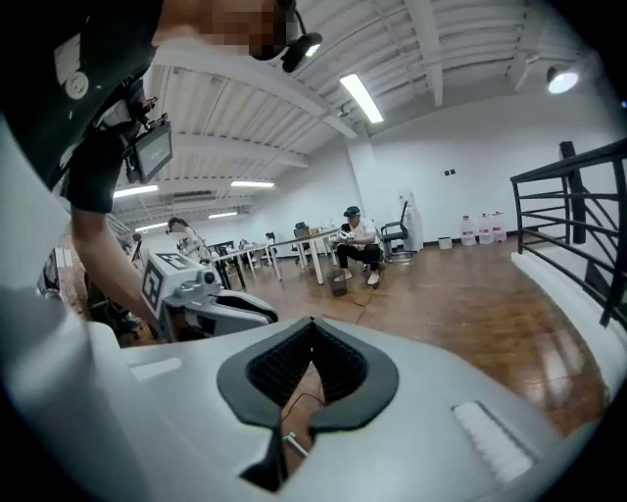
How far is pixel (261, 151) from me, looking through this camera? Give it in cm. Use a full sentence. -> Pixel (261, 151) is at a depth of 273.3 centimetres.
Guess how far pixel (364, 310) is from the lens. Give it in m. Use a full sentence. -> Looking through the camera, pixel (364, 310) is about 1.286 metres away.
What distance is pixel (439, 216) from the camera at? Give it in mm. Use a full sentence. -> In this image, the depth of pixel (439, 216) is roughly 2345 millimetres.
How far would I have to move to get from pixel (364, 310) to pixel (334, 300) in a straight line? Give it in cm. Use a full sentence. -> Pixel (334, 300) lies at a distance from pixel (364, 310) of about 43.4 centimetres.
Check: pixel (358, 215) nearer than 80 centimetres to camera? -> No
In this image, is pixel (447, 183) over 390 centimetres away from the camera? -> No
